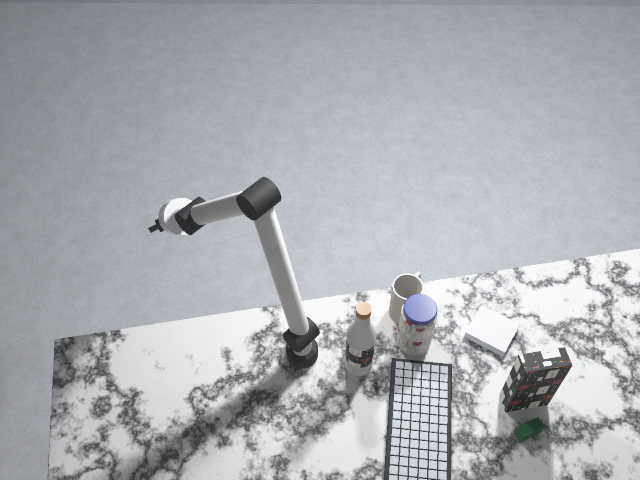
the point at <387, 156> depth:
297 centimetres
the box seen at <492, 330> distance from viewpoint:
156 centimetres
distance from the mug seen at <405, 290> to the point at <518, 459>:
43 centimetres
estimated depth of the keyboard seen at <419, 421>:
144 centimetres
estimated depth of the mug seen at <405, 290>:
159 centimetres
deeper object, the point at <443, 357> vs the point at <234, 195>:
The point at <443, 357>
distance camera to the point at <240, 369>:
152 centimetres
